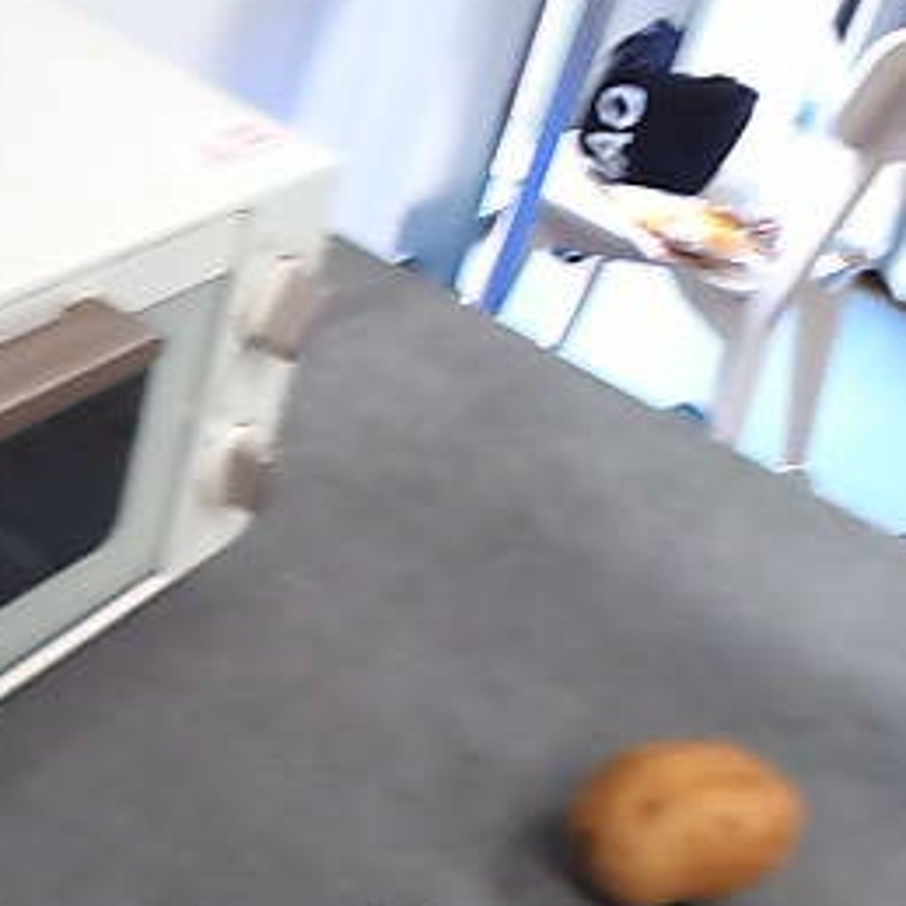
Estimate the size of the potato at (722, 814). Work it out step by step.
True span ≈ 9.6 cm
Edge pixels: (575, 837), (807, 801)
Apparent span = √((807 − 575)² + (837 − 801)²) = 235 px
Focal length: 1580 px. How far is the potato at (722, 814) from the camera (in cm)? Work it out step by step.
Depth = focal length × true span ÷ apparent span = 1580 × 9.6 ÷ 235 = 64.5 cm
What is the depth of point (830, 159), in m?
1.840
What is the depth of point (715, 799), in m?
0.598
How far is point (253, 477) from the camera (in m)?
0.627
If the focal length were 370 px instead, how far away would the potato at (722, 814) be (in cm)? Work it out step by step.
Depth = focal length × true span ÷ apparent span = 370 × 9.6 ÷ 235 = 15.1 cm
